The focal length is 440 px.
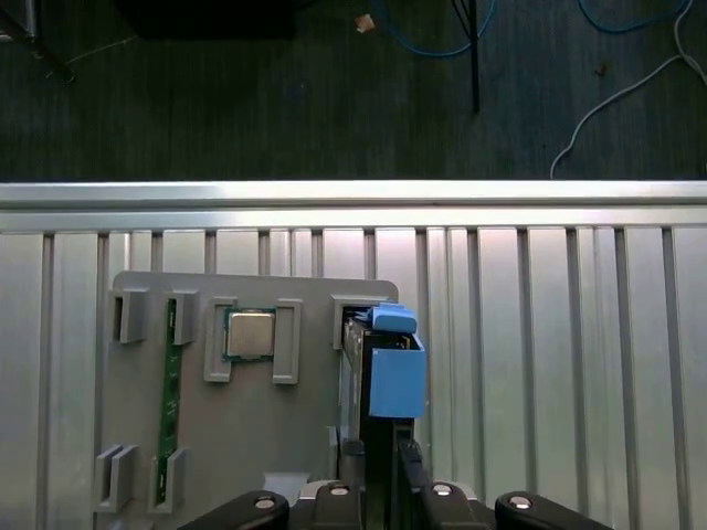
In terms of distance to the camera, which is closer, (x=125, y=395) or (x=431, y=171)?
(x=125, y=395)

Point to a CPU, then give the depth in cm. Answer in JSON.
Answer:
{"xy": [251, 335], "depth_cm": 30.3}

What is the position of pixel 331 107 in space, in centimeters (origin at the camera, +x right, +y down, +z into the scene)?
(-5.8, -43.5, 116.7)

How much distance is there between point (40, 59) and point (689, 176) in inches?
68.25

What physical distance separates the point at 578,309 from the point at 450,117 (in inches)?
38.00

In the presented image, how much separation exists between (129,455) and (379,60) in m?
1.154

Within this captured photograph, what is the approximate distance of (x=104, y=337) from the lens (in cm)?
31.2

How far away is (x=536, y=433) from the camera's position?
0.327 m

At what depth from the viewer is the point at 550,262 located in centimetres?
33.7

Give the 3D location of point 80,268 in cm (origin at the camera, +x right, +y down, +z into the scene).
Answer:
(-19.9, -0.1, 31.5)

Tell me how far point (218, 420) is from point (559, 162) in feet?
3.889

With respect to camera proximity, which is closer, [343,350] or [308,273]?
[343,350]

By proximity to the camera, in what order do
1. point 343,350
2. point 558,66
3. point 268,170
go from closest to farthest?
point 343,350 < point 268,170 < point 558,66

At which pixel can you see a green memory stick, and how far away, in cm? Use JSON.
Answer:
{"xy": [171, 377], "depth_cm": 29.2}

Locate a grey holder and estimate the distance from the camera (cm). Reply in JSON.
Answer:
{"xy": [222, 432], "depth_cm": 30.7}

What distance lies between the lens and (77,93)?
1.136m

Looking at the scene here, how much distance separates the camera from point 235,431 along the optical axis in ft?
1.008

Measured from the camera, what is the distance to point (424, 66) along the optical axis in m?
1.193

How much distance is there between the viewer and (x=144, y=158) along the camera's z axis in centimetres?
113.2

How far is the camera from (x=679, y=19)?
1.255m
